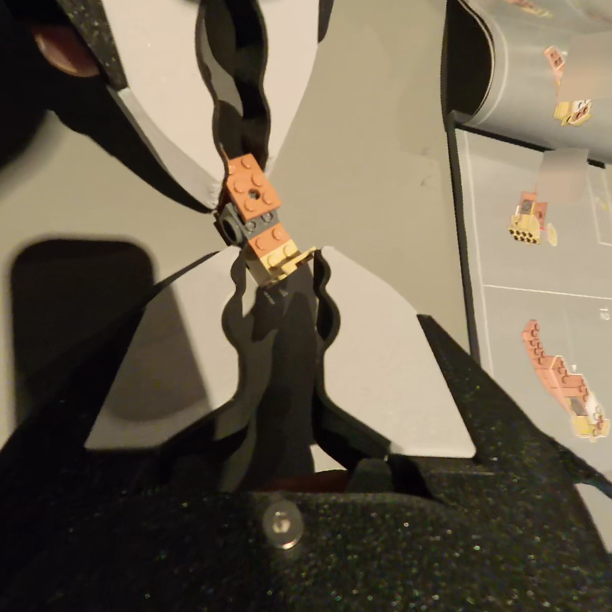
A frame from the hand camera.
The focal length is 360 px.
Question: camera to the orange plate at (251, 188) longer than camera to the spot at (195, 357)?
A) No B) Yes
Answer: B)

Question: Guess how far the assembly at (269, 243) is from the lens.
A) 0.14 metres B) 0.09 metres C) 0.21 metres
Answer: A)

Question: Of the two, the spot at (463, 273) and the spot at (170, 316), which is closest to the camera?
A) the spot at (170, 316) B) the spot at (463, 273)
Answer: A)

Question: what depth is the spot at (85, 311) at
A) 0.13 metres B) 0.25 metres
Answer: A)

